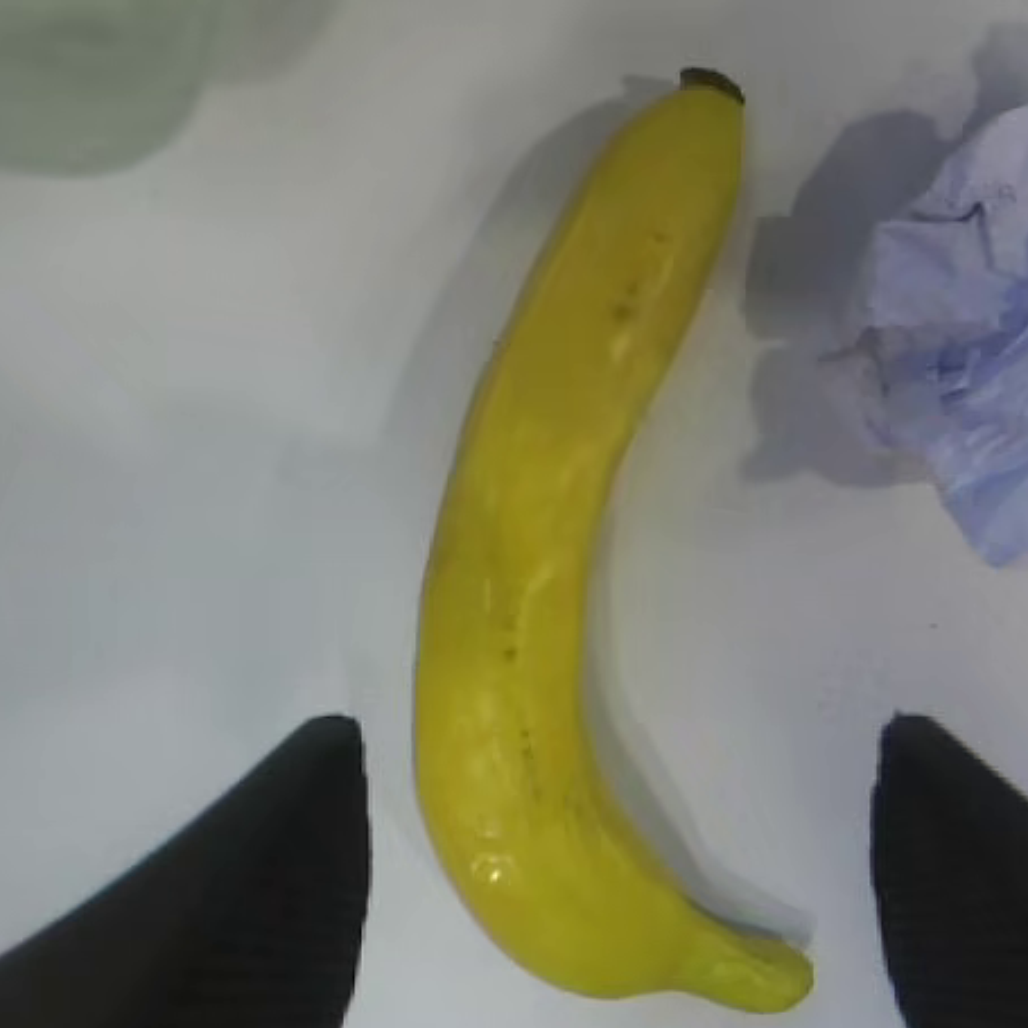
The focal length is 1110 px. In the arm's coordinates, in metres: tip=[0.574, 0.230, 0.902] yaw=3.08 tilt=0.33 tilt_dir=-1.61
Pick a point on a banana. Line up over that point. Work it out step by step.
Banana: pixel (547, 864)
Where the gripper would land: (618, 626)
Offset right in the picture ≈ -0.014 m
Offset up in the picture ≈ -0.041 m
Picture right, in the arm's axes = (cos(yaw), sin(yaw)) = (cos(3.08), sin(3.08)) = (-0.998, 0.062)
Picture up, in the arm's axes = (-sin(yaw), cos(yaw)) = (-0.062, -0.998)
Move = offset right × picture right + offset up × picture up = -0.014 × (-0.998, 0.062) + (-0.041) × (-0.062, -0.998) = (0.017, 0.040) m
Goal = tip + move = (0.574, 0.230) + (0.017, 0.040) = (0.591, 0.270) m
Distance to move = √(0.017² + 0.040²) = 0.043 m
Lined up before moving (within 0.02 m)? 0.043 ≥ 0.02, so no
